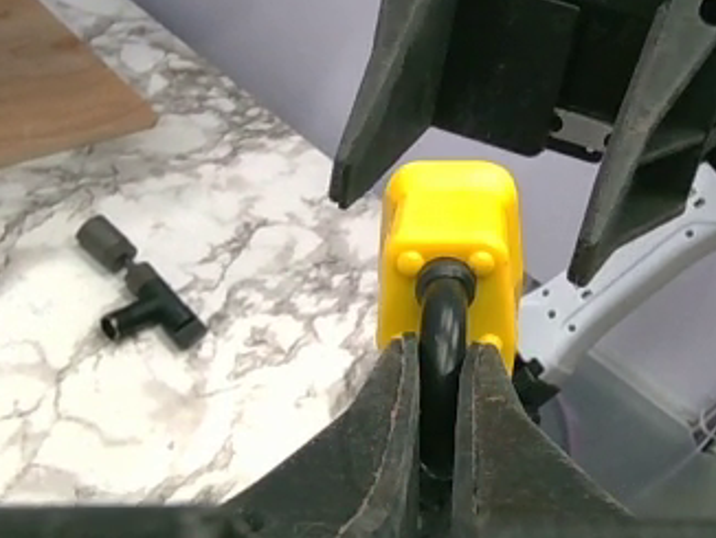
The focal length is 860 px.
the spot at pixel (x=168, y=119) distance from lens (meters):
0.890
the spot at pixel (x=91, y=416) distance from lens (meters):
0.628
the spot at pixel (x=209, y=380) distance from lens (meters):
0.693
the spot at pixel (x=205, y=352) distance from lens (meters):
0.709
the spot at pixel (x=51, y=49) distance from lens (meters):
0.860
